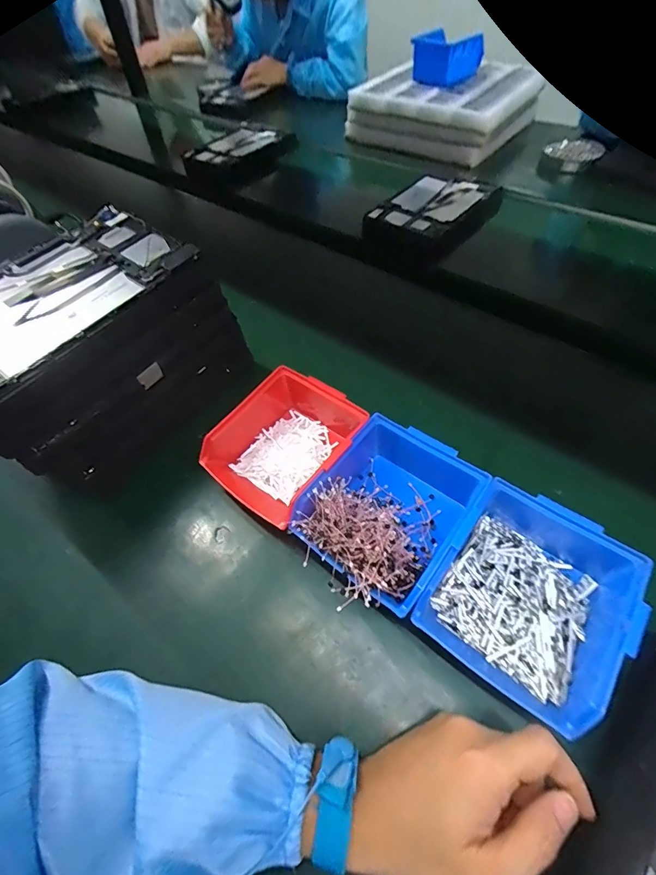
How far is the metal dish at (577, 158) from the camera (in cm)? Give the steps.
Edges: (544, 164), (603, 145)
Real span ≈ 12.8 cm
Span in the image = √((603 − 544)² + (164 − 145)²) = 62 px
Focal length ≈ 390 px
Distance = focal length × real span ÷ span in the image = 390 × 12.8 ÷ 62 = 80.5 cm
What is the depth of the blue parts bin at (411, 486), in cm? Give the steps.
Edges: (432, 438), (343, 580)
Real span ≈ 15.0 cm
Span in the image = √((432 − 343)² + (580 − 438)²) = 168 px
Distance = focal length × real span ÷ span in the image = 390 × 15.0 ÷ 168 = 34.8 cm
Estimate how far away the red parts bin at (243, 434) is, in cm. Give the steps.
Edges: (326, 384), (238, 502)
Real span ≈ 15.6 cm
Span in the image = √((326 − 238)² + (502 − 384)²) = 147 px
Distance = focal length × real span ÷ span in the image = 390 × 15.6 ÷ 147 = 41.4 cm
